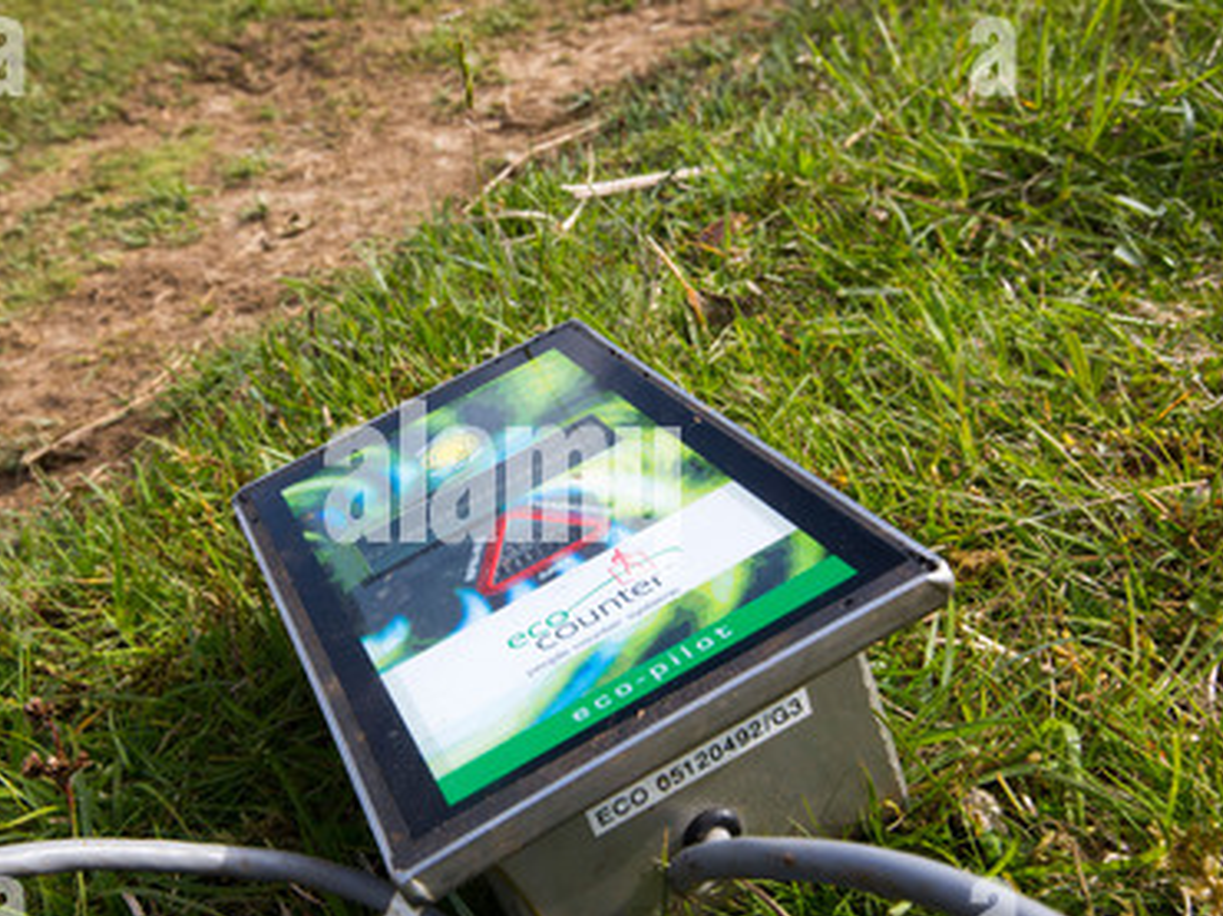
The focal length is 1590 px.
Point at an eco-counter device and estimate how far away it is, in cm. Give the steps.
Position in the image: (586, 633)
Edge pixels: (236, 507), (897, 765)
Size in the image = sqrt((897 - 236)^2 + (765 - 507)^2) = 710 px
True size: about 20.0 cm
Depth = focal length * true size / size in the image = 1590 * 20.0 / 710 = 44.8 cm
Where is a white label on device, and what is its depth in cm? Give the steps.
Position in the image: (699, 762)
Edge pixels: (593, 825), (808, 699)
Size in the image = sqrt((808 - 593)^2 + (825 - 699)^2) = 249 px
True size: about 6.9 cm
Depth = focal length * true size / size in the image = 1590 * 6.9 / 249 = 44.1 cm
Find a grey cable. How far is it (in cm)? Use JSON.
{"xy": [913, 887], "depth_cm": 39.6}
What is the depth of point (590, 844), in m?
0.431
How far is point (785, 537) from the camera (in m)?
0.449
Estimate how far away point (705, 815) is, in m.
0.444
